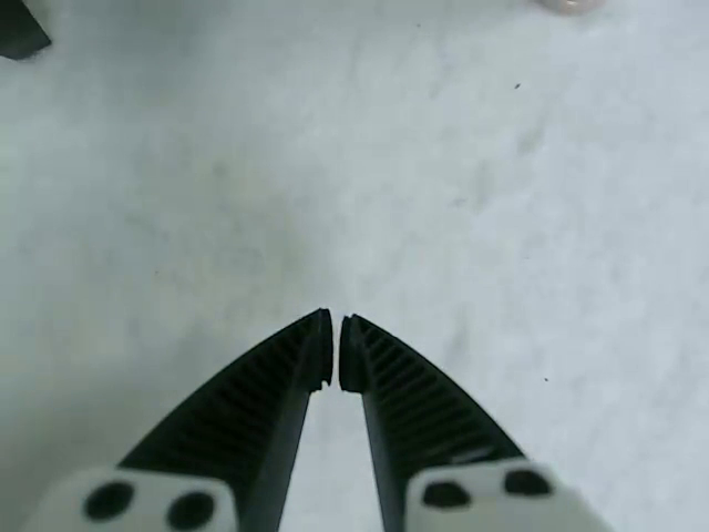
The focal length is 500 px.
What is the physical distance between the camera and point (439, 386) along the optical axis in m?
0.104

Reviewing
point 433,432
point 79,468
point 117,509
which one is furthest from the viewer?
point 79,468

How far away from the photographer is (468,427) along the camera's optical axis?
92mm

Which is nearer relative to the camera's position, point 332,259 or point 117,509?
point 117,509

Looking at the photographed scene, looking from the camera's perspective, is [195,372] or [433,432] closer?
[433,432]

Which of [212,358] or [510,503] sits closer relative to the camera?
[510,503]

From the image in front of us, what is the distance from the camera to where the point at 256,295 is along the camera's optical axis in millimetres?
174

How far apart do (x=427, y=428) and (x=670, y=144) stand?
0.158 meters

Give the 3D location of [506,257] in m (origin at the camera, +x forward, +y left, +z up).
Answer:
(0.179, -0.056, 0.000)

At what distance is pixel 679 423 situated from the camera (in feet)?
0.575

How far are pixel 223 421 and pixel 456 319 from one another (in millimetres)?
103

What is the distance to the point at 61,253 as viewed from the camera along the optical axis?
172 millimetres

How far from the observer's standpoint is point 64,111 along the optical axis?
0.178 meters

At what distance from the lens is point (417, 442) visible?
0.089m

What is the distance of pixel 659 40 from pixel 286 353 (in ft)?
0.602

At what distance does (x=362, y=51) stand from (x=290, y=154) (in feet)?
0.154

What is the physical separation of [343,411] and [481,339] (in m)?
0.054

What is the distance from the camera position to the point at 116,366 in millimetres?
169

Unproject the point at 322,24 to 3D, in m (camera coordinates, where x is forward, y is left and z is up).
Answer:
(0.186, 0.009, 0.086)

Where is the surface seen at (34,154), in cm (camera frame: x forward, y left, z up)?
(17.6, 10.9, 3.6)

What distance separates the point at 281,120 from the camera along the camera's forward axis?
7.14 inches

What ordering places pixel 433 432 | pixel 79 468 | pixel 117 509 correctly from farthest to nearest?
pixel 79 468 → pixel 433 432 → pixel 117 509

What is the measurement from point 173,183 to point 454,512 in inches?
5.67
